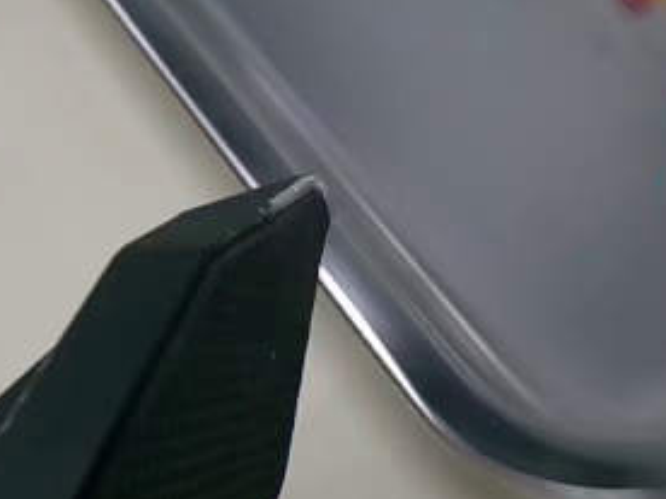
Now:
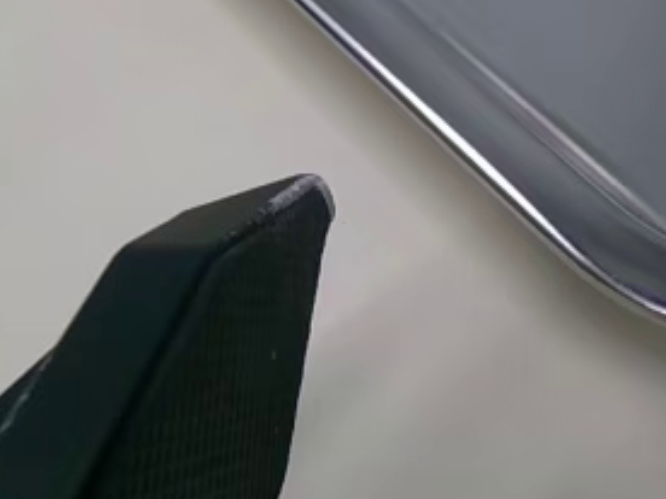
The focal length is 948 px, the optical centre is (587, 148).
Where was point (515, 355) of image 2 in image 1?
[365, 492]
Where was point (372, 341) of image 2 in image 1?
hidden
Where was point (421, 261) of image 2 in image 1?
hidden
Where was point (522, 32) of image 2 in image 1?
[422, 194]
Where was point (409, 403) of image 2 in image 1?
out of view
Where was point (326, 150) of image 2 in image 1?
hidden
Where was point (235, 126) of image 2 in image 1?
hidden
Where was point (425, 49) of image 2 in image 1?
hidden
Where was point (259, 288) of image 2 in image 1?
on the gripper
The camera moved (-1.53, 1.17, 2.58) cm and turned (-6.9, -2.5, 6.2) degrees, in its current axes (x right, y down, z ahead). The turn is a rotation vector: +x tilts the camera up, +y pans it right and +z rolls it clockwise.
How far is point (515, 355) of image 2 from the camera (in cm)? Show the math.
In image 1: (365, 492)
Lens distortion: small
Without the rotation = (365, 492) rotated by (6.9, 2.5, -6.2) degrees = (446, 384)
Parallax in x = 446 - 515 = -69 px
Pixels from centre = 446 - 587 = -141 px
Depth = (focal length × move right - pixels from centre × move ahead) / parallax = (948 × (-1.53) - (-141) × 2.58) / (-69) = (-1450.44 - (-363.78)) / (-69) = -1086.66 / (-69) = 15.7 cm
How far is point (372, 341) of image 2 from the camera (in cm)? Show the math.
In image 1: hidden, so can't triangulate
Estimated depth ≈ 15.4 cm
